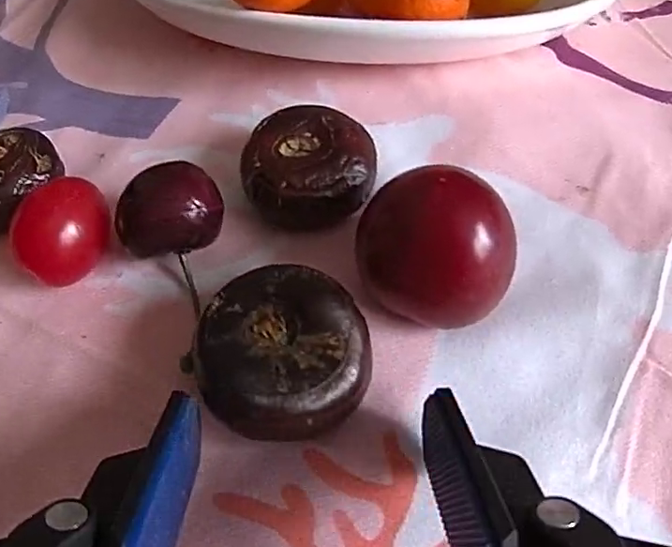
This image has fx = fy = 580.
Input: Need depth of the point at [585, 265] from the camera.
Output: 15.5cm
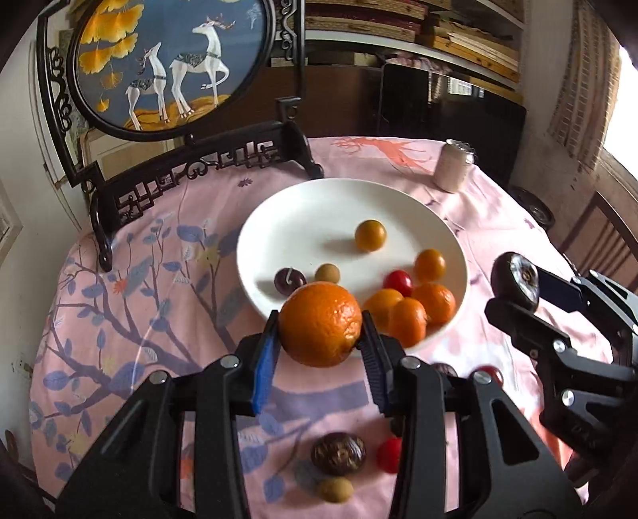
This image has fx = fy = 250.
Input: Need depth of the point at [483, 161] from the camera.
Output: 116.6cm
